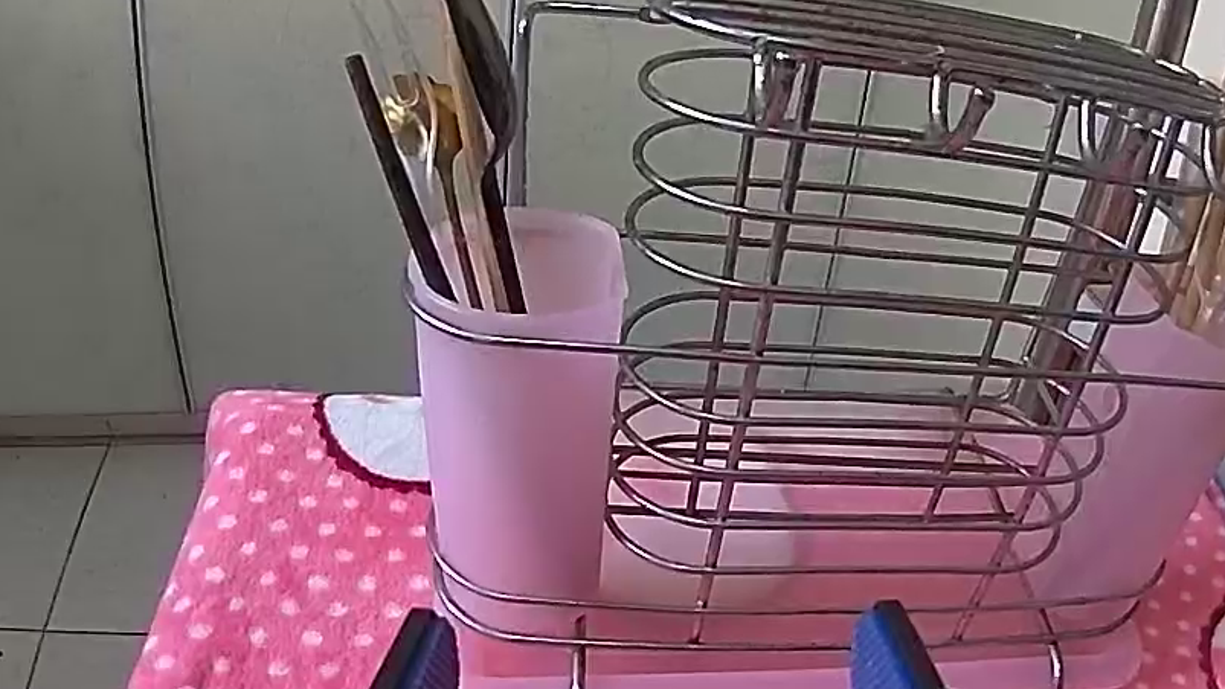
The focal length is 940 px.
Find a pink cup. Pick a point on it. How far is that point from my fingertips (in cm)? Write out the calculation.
Where the fingertips would meet: pixel (660, 635), depth ≈ 13.1 cm
Pink cup: pixel (513, 419), depth ≈ 24.9 cm
Ahead = object depth − fingertip depth = 24.9 − 13.1 = 11.8 cm
Right of the fingertips ≈ -4.0 cm
Down from the fingertips ≈ -2.7 cm
Distance = √(ahead² + right² + down²) = √(11.8² + (-4.0)² + (-2.7)²) = 12.7 cm
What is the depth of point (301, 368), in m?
1.084
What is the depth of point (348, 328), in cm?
106.4
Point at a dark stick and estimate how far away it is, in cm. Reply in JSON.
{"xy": [437, 269], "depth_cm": 23.8}
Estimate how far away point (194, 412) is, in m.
1.083
